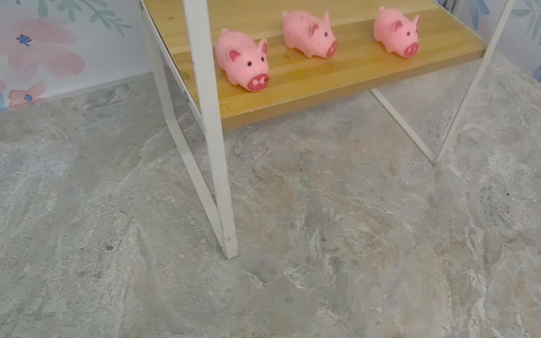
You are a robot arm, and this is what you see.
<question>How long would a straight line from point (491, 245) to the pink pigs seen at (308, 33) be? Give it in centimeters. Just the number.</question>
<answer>29.9</answer>
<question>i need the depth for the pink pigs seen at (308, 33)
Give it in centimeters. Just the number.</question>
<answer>30.7</answer>
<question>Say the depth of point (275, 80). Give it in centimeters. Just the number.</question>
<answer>30.2</answer>
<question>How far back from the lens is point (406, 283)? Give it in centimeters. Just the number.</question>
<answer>36.7</answer>
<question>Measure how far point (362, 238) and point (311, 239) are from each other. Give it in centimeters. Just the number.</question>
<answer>5.5</answer>
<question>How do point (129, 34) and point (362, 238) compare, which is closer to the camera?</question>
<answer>point (362, 238)</answer>
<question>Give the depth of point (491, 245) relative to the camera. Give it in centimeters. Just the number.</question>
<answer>39.2</answer>
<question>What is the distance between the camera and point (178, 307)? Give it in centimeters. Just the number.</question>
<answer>36.2</answer>
